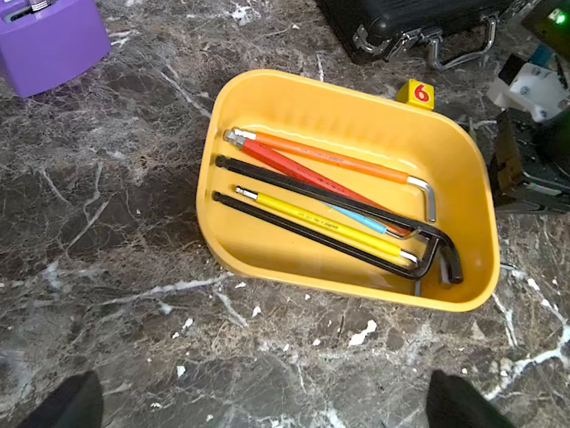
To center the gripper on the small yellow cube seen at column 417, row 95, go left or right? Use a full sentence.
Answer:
To center on the small yellow cube seen at column 417, row 95, the arm must translate right.
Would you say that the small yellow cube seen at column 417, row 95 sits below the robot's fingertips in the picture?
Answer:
No.
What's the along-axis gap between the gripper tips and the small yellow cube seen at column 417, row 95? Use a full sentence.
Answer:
The remaining forward travel before the fingers are even with the small yellow cube seen at column 417, row 95 is 32.8 centimetres.
